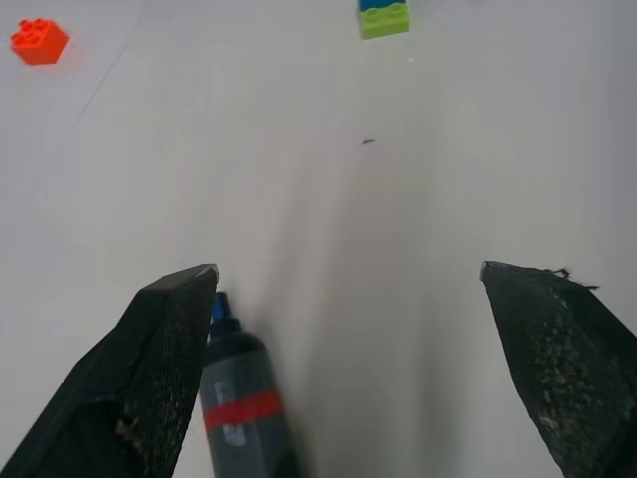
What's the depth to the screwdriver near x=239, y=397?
16.1 cm

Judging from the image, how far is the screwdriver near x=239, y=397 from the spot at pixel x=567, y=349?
12.8 cm

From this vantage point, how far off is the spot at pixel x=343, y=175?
22.5 cm

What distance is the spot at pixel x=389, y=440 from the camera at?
16.6 cm

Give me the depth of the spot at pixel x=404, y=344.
17.9 cm

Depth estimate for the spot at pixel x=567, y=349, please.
6.8 cm

